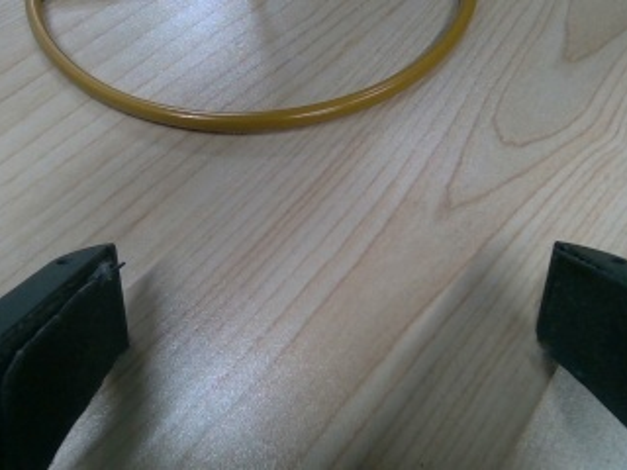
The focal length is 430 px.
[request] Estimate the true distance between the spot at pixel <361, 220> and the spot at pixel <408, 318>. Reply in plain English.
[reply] Best guess: 2.7 centimetres.
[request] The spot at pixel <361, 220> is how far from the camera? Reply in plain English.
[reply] Around 10.9 centimetres.
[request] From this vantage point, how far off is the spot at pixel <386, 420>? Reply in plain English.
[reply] 8.8 centimetres from the camera.
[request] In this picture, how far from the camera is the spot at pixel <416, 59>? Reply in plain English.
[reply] 13.6 centimetres from the camera.
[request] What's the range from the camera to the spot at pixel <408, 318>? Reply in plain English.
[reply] Looks like 9.8 centimetres.
